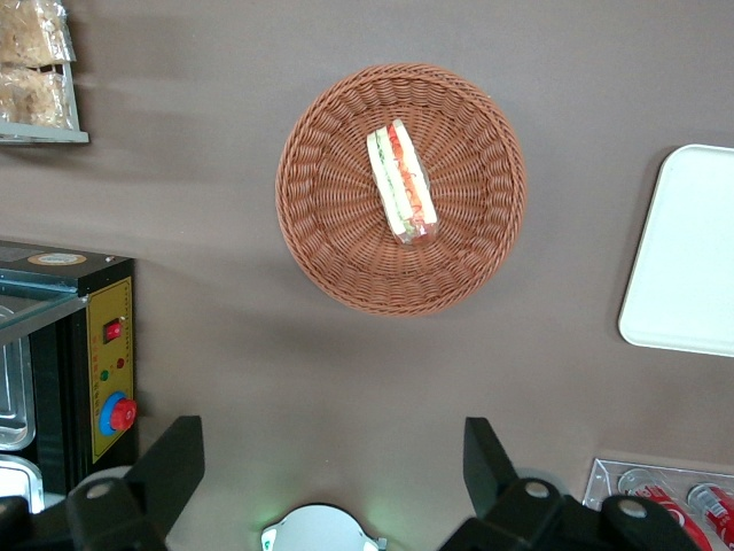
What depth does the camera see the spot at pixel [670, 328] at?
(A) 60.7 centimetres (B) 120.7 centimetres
(A) 60.7 centimetres

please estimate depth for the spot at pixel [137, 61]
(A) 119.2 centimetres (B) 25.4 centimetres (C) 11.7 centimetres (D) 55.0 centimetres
(D) 55.0 centimetres

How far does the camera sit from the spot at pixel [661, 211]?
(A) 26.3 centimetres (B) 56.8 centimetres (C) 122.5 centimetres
(B) 56.8 centimetres

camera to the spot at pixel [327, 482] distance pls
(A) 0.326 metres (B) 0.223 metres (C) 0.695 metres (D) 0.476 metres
(C) 0.695 metres

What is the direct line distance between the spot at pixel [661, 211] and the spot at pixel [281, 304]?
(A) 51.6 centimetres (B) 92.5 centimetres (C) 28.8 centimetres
(A) 51.6 centimetres

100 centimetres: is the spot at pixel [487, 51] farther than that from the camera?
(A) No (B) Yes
(A) No

